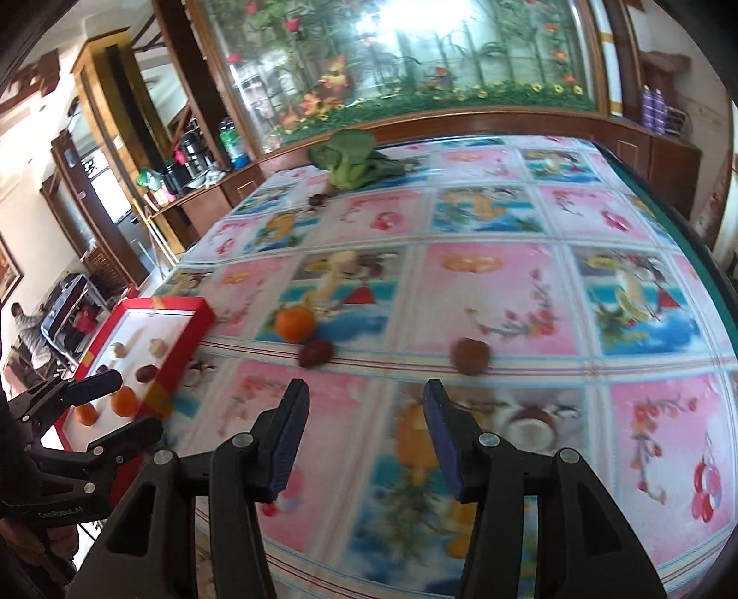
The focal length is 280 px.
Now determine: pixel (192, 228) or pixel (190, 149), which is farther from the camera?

pixel (192, 228)

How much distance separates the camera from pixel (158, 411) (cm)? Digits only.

20.4

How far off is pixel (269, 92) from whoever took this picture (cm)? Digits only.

103.6

